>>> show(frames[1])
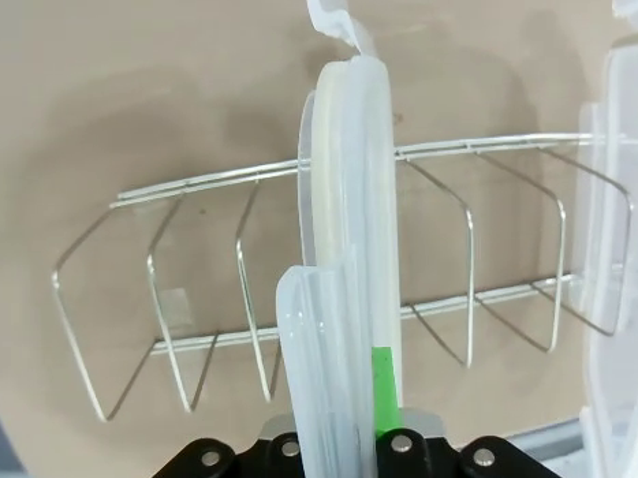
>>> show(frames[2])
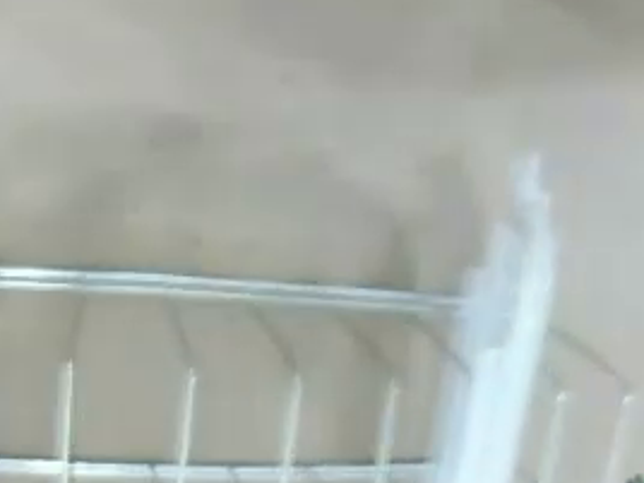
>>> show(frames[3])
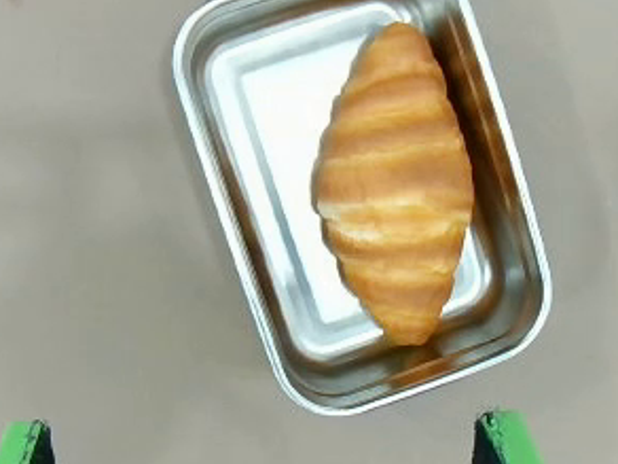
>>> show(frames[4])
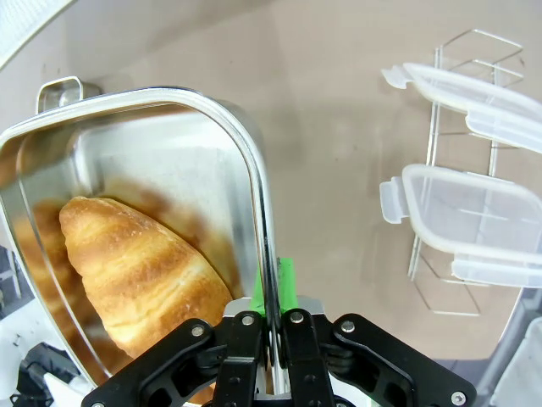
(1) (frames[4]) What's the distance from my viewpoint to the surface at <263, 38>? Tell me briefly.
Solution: The camera is 354mm from the surface at <263, 38>.
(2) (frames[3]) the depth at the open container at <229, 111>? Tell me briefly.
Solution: Approximately 356mm.
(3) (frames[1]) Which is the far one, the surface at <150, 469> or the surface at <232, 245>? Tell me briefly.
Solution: the surface at <150, 469>
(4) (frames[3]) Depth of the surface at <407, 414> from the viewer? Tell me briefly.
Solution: Around 386mm.
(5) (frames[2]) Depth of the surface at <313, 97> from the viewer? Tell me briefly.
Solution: Close to 390mm.
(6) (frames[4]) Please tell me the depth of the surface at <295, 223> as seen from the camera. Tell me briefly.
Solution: Somewhere near 403mm.
